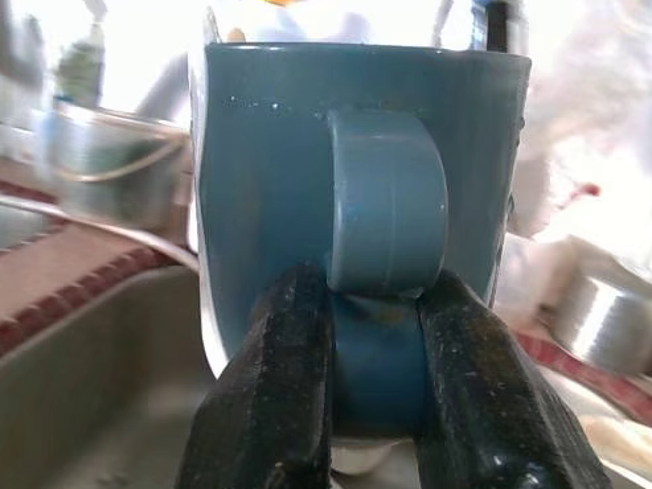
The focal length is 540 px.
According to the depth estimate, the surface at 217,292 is 117 mm from the camera.
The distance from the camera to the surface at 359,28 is 472 mm.
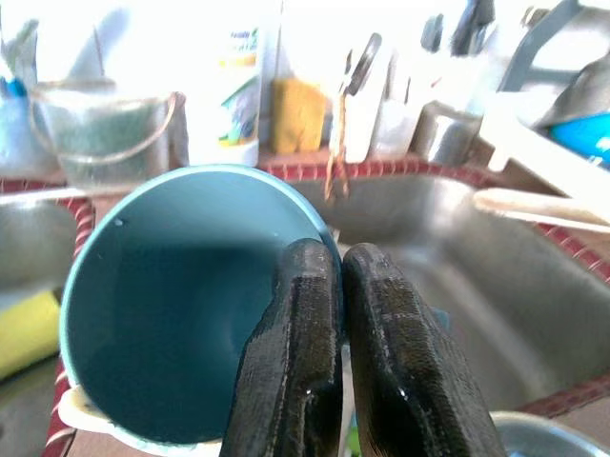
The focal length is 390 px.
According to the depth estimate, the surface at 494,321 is 511 mm from the camera.
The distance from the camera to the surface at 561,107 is 504 mm.
